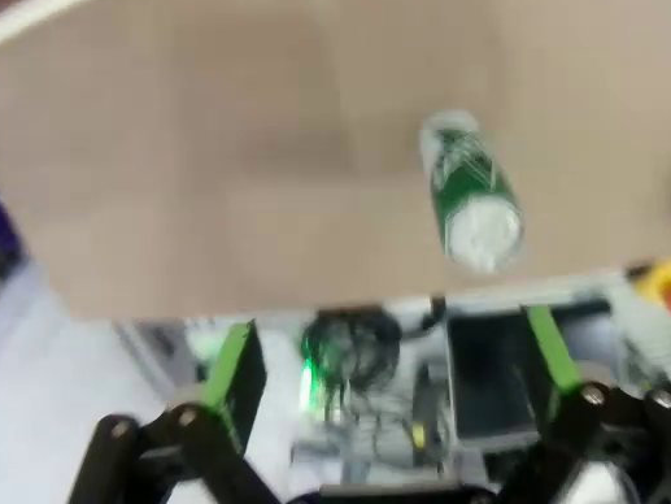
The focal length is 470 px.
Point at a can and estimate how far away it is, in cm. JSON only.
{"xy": [474, 201], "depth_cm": 25.6}
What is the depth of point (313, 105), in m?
0.368
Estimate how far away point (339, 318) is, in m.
0.636
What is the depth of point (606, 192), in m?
0.398
